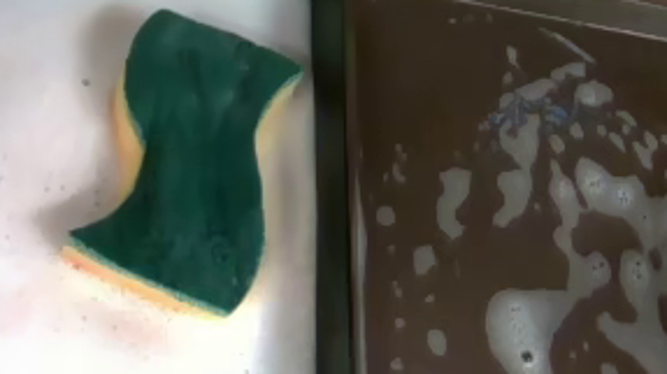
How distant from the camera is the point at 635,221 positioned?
396mm

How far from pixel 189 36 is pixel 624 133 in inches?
9.53

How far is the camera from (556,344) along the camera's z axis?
35.1 centimetres

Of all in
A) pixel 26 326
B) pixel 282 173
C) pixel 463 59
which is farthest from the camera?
pixel 463 59

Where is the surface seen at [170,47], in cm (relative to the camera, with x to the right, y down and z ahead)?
(-6.8, -5.7, 30.8)

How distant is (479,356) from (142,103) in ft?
0.594

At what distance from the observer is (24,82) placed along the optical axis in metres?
0.306

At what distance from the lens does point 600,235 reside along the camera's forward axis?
38.5cm

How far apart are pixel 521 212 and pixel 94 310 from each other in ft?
0.682

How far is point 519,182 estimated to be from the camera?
38.2 cm

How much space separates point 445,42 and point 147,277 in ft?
0.703

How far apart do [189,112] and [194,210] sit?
4.3cm

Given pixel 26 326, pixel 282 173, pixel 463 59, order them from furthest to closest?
1. pixel 463 59
2. pixel 282 173
3. pixel 26 326

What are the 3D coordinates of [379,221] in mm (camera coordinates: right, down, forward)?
(20, 16, 347)

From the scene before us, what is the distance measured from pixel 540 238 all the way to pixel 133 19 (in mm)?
217

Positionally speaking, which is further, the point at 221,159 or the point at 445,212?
the point at 445,212

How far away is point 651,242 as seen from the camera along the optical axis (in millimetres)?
394

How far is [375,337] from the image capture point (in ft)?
1.063

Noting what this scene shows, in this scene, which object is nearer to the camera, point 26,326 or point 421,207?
point 26,326

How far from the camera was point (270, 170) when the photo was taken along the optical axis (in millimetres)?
326

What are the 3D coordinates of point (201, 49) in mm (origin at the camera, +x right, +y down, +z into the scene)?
(-56, -57, 312)

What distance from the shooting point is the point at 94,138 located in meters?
0.306
